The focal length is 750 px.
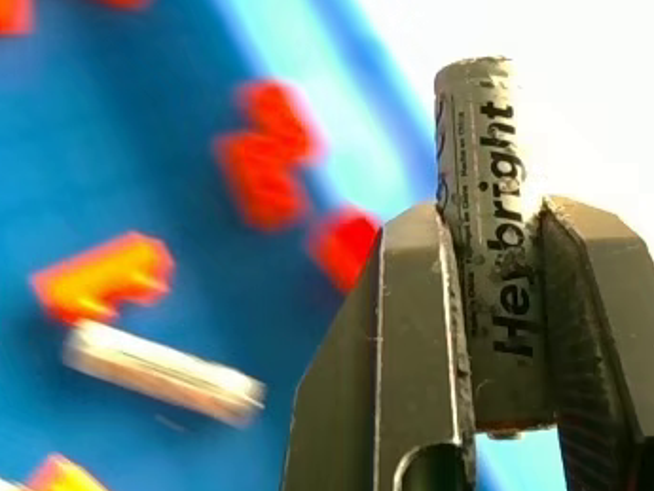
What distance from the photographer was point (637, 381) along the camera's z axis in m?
0.06

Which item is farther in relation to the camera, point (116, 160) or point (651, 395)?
point (116, 160)

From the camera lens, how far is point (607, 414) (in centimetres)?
6.1

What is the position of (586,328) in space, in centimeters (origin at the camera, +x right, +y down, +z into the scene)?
(2.4, 0.8, 6.8)

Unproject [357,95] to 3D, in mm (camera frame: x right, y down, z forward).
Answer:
(10, -47, 232)

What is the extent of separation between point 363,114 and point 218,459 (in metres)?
0.11

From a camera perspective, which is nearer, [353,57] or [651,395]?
[651,395]

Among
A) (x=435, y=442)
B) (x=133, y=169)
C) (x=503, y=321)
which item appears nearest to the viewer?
(x=435, y=442)

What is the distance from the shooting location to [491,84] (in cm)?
10.2

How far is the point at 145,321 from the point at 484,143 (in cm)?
13.9

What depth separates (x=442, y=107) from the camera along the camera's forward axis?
105mm

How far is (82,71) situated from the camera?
0.25 metres

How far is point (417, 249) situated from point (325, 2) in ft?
0.57

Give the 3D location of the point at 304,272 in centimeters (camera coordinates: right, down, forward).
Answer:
(-0.6, 0.8, 22.8)

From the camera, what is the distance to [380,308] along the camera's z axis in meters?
0.07

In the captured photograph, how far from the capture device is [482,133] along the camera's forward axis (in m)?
0.10

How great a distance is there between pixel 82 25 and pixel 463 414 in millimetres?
229

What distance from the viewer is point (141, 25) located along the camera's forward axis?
256 mm

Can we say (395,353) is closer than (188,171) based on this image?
Yes

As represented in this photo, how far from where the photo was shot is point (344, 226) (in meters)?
0.22

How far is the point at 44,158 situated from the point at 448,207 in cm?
17.3

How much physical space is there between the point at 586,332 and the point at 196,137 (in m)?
0.19

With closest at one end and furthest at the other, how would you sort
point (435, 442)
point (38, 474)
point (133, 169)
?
1. point (435, 442)
2. point (38, 474)
3. point (133, 169)
